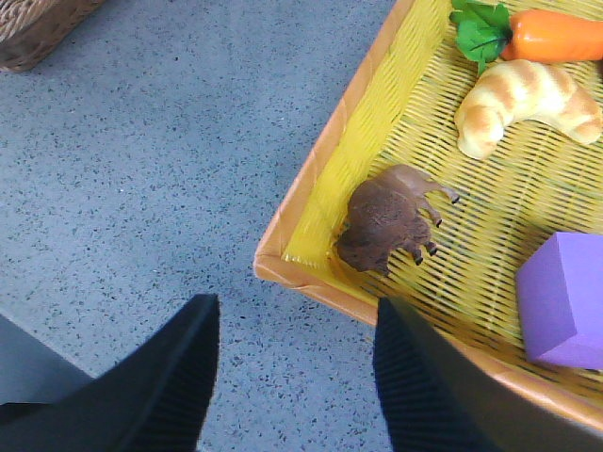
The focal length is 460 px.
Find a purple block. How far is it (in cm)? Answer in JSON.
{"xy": [560, 280], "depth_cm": 25.5}
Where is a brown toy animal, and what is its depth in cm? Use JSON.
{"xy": [388, 223], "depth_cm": 28.7}
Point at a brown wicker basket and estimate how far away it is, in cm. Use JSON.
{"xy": [34, 25], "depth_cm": 35.1}
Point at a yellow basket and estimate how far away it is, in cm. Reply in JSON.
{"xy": [539, 185], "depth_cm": 34.5}
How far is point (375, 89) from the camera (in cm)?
30.8
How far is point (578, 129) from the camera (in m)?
0.355
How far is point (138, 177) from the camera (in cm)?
33.9
